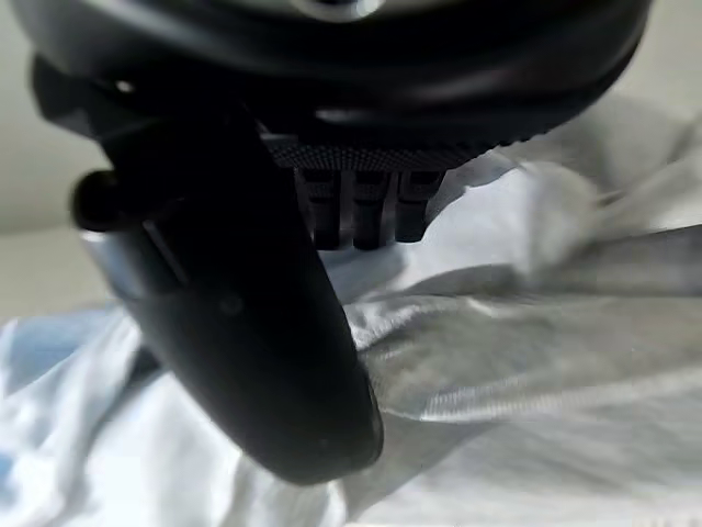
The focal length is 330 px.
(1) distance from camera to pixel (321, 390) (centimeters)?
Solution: 7 centimeters.
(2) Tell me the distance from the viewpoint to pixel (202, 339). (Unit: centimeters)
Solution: 6 centimeters.
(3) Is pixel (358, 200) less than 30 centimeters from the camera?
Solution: Yes.
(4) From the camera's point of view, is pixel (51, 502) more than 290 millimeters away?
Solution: No.
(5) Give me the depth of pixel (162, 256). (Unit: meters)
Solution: 0.05 meters.
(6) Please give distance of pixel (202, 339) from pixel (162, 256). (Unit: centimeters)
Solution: 2 centimeters.
